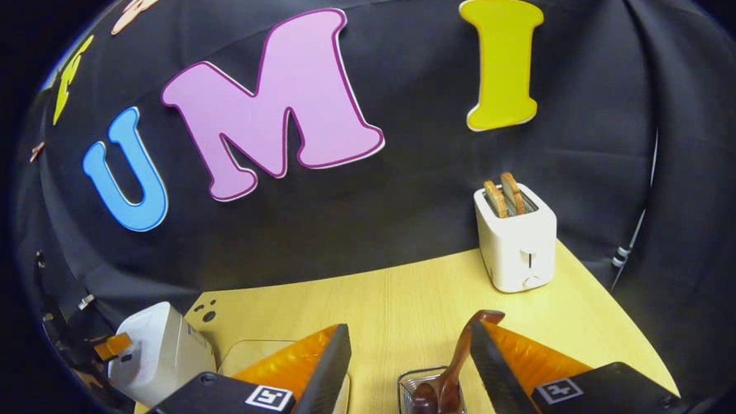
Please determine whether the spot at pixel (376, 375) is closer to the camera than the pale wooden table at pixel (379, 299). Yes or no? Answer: Yes.
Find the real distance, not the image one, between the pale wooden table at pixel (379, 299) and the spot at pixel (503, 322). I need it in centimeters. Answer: roughly 26.9 cm
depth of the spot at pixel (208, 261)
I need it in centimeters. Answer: 61.9 cm from the camera.
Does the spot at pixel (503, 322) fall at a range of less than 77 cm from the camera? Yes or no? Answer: Yes.
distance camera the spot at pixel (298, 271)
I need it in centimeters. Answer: Roughly 65.4 cm from the viewpoint.
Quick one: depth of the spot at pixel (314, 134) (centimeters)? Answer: 42.3 cm or so.
